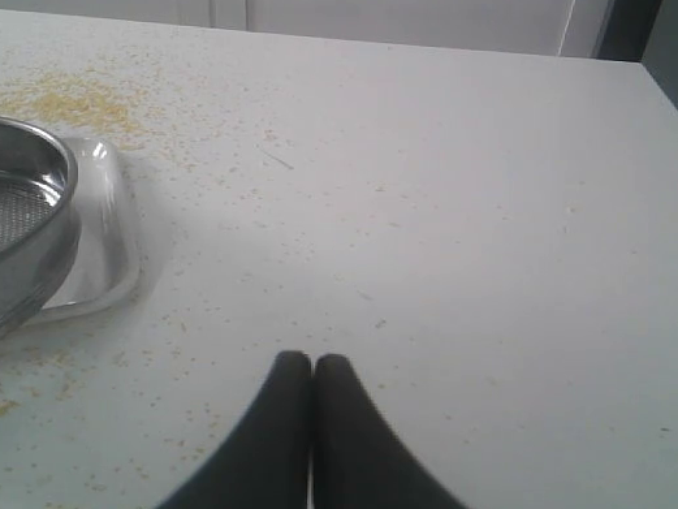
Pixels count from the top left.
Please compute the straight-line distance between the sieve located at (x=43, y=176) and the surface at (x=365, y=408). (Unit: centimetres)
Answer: Approximately 36.5cm.
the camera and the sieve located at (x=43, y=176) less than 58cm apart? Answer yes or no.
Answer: Yes
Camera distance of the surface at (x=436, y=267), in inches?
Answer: Roughly 15.9in.
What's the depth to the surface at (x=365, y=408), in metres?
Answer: About 0.095m.
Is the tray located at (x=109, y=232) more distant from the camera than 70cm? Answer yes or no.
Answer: No
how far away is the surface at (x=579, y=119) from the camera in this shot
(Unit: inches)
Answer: I'd estimate 22.5in.
